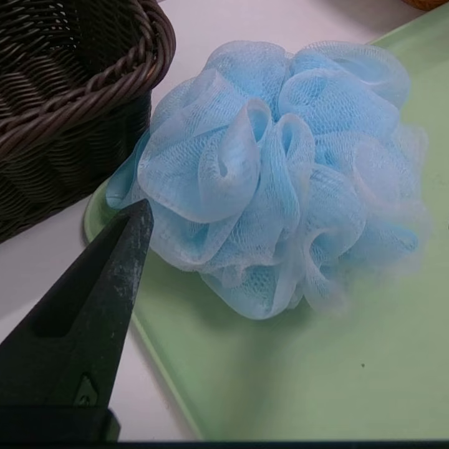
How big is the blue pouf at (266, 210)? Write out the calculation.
Physical size ≈ 12.0 cm
Edge pixels: (266, 42), (266, 318)
Size in the image = 318 - 42 = 276 px
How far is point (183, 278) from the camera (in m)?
0.23
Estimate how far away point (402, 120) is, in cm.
28.9
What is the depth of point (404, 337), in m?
0.22
